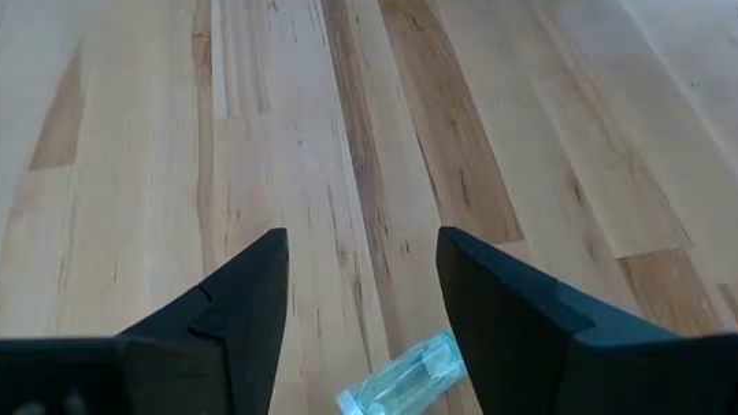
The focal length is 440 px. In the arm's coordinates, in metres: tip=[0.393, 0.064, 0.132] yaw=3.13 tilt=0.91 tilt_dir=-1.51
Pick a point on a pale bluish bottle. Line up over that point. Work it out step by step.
Pale bluish bottle: pixel (399, 389)
Going straight down, the gripper lands at: (372, 344)
Error right in the picture ≈ 0.011 m
Error up in the picture ≈ -0.022 m
Picture right, in the arm's axes = (cos(yaw), sin(yaw)) = (cos(3.13), sin(3.13)) = (-1.000, 0.012)
Picture up, in the arm's axes = (-sin(yaw), cos(yaw)) = (-0.012, -1.000)
Move = error right × picture right + error up × picture up = 0.011 × (-1.000, 0.012) + (-0.022) × (-0.012, -1.000) = (-0.011, 0.022) m
New position = tip + move = (0.393, 0.064) + (-0.011, 0.022) = (0.382, 0.086) m
Length of the move = √((-0.011)² + 0.022²) = 0.025 m
Lined up before moving (within 0.02 m)? 0.025 ≥ 0.02, so no
